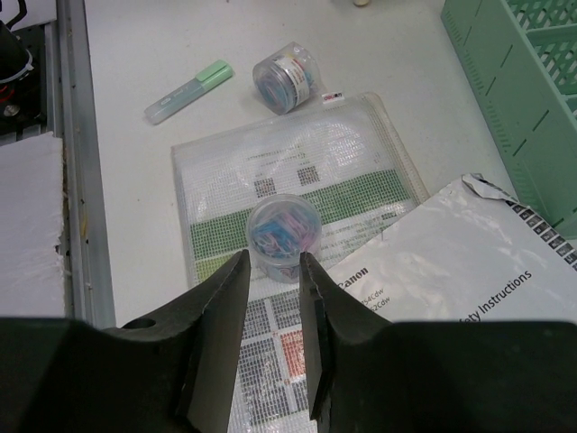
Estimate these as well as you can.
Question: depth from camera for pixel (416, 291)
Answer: Roughly 11.1 inches from the viewpoint.

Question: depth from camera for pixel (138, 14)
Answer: Roughly 20.5 inches from the viewpoint.

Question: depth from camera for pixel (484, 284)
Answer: Roughly 11.0 inches from the viewpoint.

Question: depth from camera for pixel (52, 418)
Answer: Roughly 1.3 inches from the viewpoint.

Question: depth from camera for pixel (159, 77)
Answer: Roughly 17.7 inches from the viewpoint.

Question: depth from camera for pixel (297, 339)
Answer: Roughly 11.2 inches from the viewpoint.

